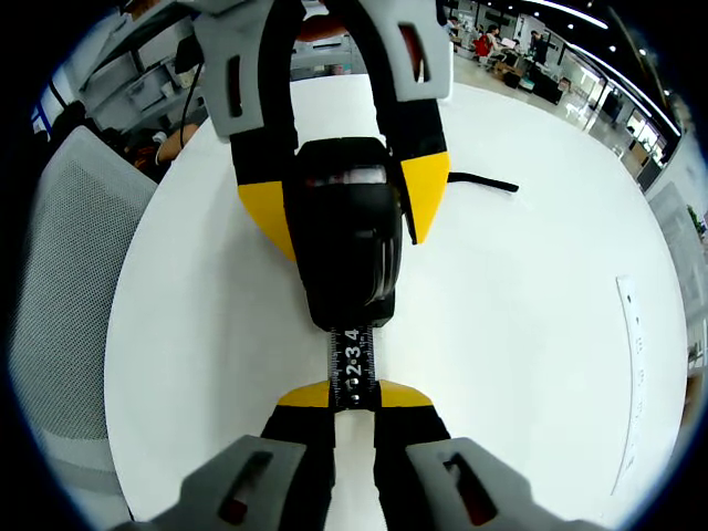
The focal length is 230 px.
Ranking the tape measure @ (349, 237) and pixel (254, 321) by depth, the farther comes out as pixel (254, 321).
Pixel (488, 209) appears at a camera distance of 17.1 cm.
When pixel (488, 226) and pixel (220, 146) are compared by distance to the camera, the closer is pixel (488, 226).
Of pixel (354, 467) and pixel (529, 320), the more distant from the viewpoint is pixel (529, 320).
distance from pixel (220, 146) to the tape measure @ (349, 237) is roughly 28.2 cm
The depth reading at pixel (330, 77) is 32.2 cm.
